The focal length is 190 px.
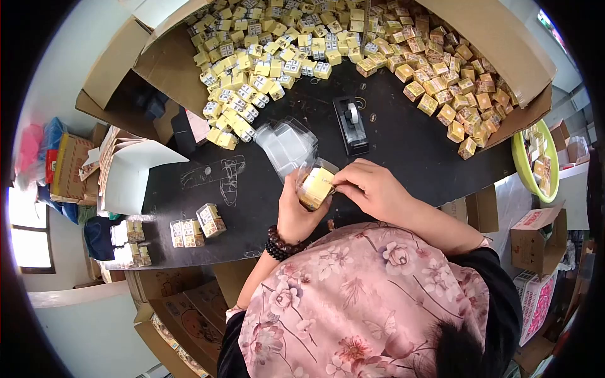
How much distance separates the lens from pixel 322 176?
0.993 ft

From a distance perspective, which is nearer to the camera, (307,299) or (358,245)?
(307,299)

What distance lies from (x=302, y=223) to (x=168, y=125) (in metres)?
0.712

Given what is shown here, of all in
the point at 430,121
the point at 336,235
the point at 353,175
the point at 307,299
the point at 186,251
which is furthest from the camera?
the point at 186,251

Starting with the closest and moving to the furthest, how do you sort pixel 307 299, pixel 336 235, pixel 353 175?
pixel 307 299 → pixel 353 175 → pixel 336 235

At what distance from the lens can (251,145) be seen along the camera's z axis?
21.32 inches

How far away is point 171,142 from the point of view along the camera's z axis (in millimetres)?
687

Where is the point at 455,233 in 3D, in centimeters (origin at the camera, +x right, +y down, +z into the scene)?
(23.5, 6.4, 23.5)

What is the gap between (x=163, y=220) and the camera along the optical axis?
22.70 inches

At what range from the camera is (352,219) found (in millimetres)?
475

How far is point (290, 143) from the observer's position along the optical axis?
0.512 m

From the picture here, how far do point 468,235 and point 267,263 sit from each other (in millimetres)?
364

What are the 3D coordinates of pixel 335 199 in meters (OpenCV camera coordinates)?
(0.070, 0.016, 0.479)

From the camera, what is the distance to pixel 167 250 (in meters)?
0.560

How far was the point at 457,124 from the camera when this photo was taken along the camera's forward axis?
0.417 metres

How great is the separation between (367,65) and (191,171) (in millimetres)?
673

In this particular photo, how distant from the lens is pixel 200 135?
563 mm

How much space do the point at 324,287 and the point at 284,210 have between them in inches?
5.70

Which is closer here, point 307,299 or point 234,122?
point 307,299

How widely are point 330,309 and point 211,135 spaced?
1.858ft

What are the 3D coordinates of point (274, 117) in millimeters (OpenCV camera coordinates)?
(-97, -224, 541)

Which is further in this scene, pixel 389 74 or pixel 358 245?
pixel 389 74

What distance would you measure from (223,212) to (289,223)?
11.98 inches
